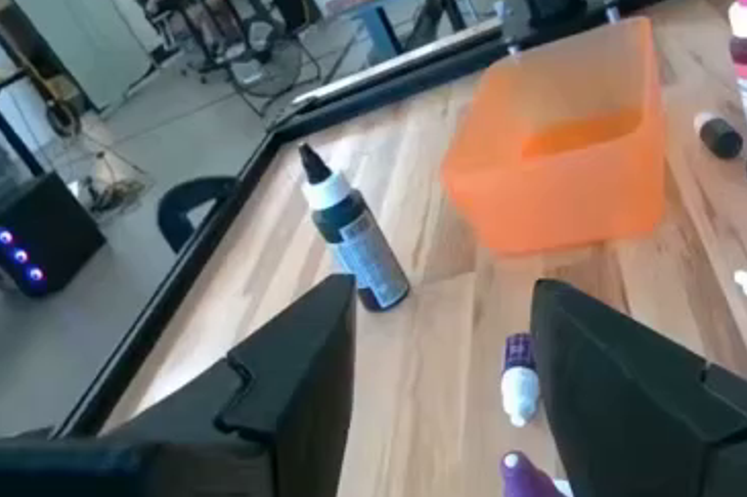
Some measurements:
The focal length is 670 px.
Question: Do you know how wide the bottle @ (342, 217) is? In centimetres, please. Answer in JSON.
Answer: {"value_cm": 3.3}

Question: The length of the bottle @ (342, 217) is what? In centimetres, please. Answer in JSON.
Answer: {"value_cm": 11.8}

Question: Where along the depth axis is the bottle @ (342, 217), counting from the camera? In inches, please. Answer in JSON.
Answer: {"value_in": 16.0}

